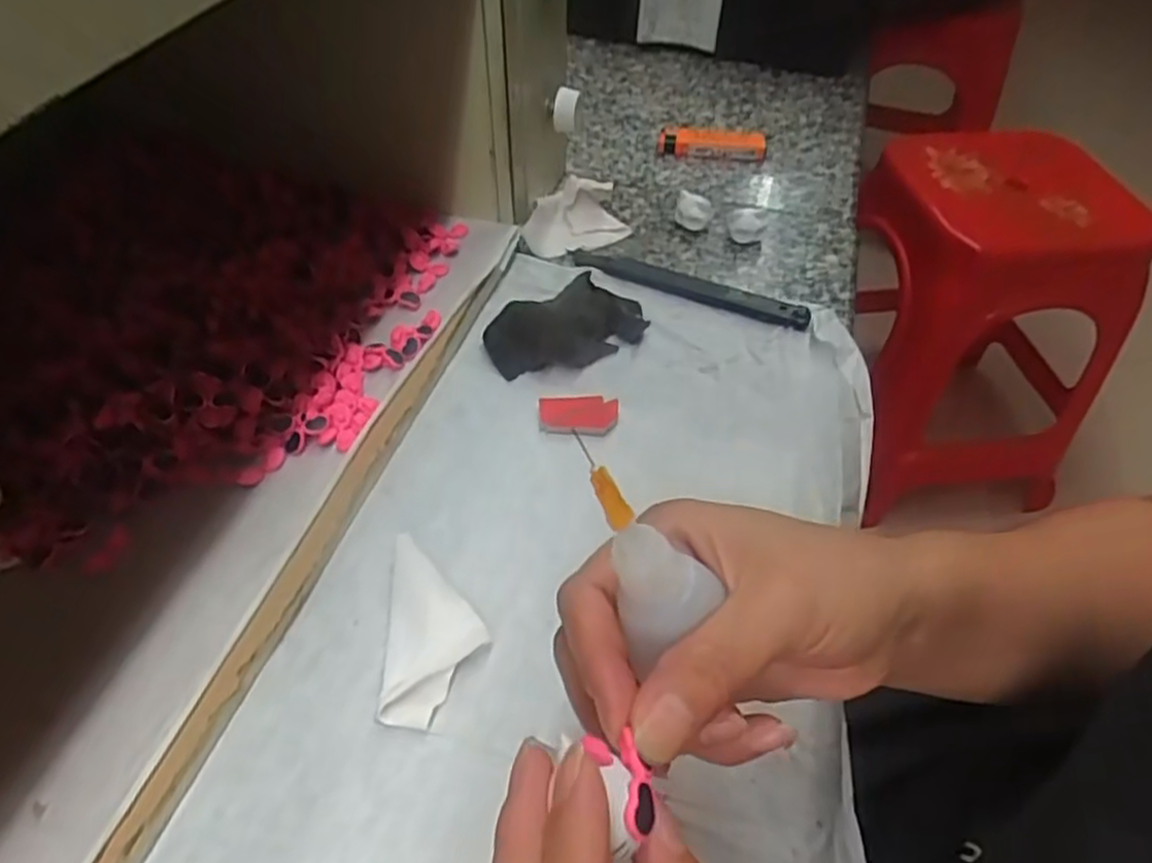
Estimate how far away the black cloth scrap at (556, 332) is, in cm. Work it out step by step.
Endpoints: (491, 362), (637, 302)
Real span ≈ 8.5 cm
Apparent span = √((637 - 491)² + (362 - 302)²) = 158 px
Focal length ≈ 780 px
Distance from the camera = focal length · real span / apparent span = 780 · 8.5 / 158 = 42.0 cm
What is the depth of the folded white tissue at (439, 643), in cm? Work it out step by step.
Endpoints: (407, 533), (386, 726)
Real span ≈ 7.7 cm
Apparent span = √((407 - 386)² + (726 - 533)²) = 194 px
Distance from the camera = focal length · real span / apparent span = 780 · 7.7 / 194 = 31.0 cm
